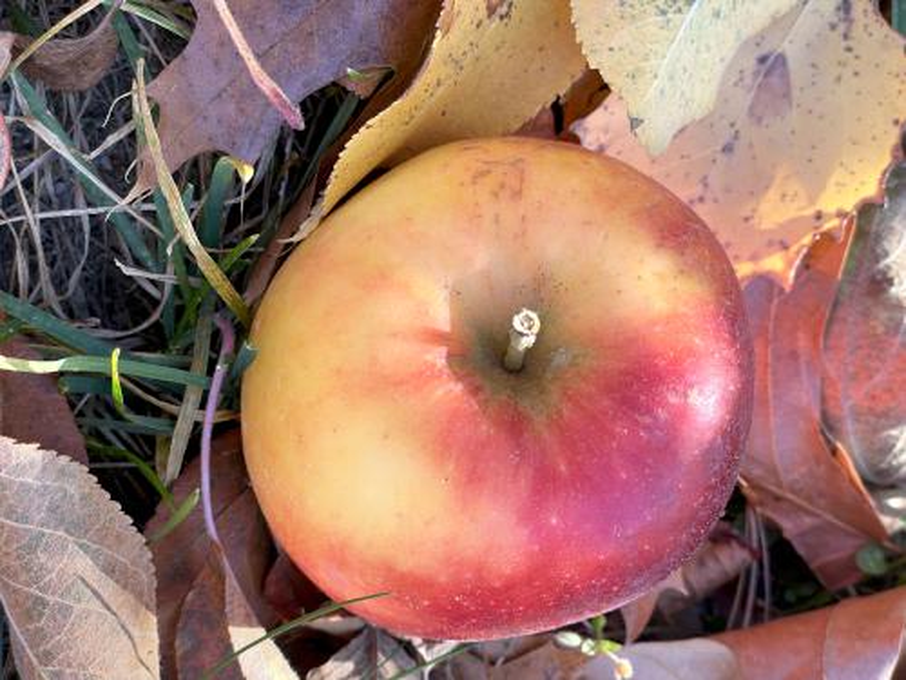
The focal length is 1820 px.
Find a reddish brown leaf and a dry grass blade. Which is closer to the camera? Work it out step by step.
Reddish brown leaf: pixel (796, 427), depth ≈ 32.9 cm
Dry grass blade: pixel (182, 213), depth ≈ 26.5 cm
Compare the depths: 26.5 < 32.9
Closer to the camera: dry grass blade
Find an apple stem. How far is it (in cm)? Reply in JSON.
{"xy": [520, 338], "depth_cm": 24.9}
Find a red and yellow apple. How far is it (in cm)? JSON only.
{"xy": [482, 428], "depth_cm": 24.8}
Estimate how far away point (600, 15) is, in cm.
26.9
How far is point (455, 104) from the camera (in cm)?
28.2
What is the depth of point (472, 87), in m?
0.281
